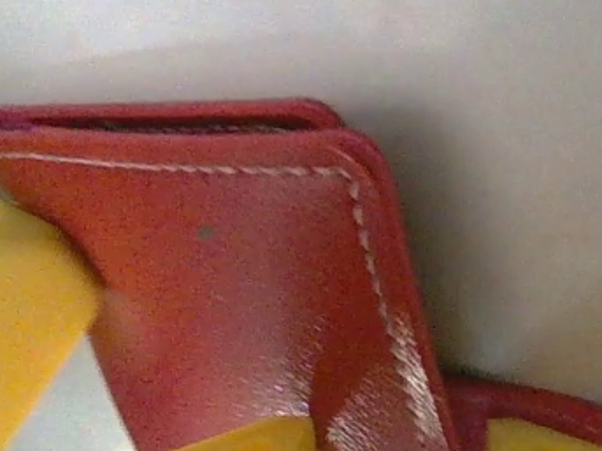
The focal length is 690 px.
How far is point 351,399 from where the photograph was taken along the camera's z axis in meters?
0.09

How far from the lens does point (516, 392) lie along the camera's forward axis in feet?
0.28

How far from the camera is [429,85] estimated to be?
6.9cm

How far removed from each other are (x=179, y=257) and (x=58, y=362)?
0.110ft

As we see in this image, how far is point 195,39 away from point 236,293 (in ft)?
0.11

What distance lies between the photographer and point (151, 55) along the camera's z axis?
91 millimetres

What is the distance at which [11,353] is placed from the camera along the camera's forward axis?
0.11 meters

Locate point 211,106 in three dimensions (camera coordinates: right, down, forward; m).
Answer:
(-0.011, -0.015, 0.087)

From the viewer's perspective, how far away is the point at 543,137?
64 millimetres

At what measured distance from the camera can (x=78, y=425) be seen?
0.653 ft

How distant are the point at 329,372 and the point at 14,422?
52mm

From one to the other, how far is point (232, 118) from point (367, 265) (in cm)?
2.5

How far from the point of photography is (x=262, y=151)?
7.6 cm

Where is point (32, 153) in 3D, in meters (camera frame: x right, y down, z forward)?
(-0.039, -0.011, 0.106)

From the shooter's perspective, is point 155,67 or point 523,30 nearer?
point 523,30

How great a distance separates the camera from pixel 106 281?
0.383 feet

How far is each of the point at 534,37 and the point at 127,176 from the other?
5.7cm

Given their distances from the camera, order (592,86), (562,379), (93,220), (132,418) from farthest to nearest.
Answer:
1. (132,418)
2. (93,220)
3. (562,379)
4. (592,86)

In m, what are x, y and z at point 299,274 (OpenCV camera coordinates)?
(0.000, 0.006, 0.084)

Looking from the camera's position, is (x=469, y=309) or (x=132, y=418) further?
(x=132, y=418)

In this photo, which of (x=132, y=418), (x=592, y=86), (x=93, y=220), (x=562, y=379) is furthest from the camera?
(x=132, y=418)

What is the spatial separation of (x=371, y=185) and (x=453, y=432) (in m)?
0.04

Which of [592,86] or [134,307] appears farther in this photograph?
[134,307]
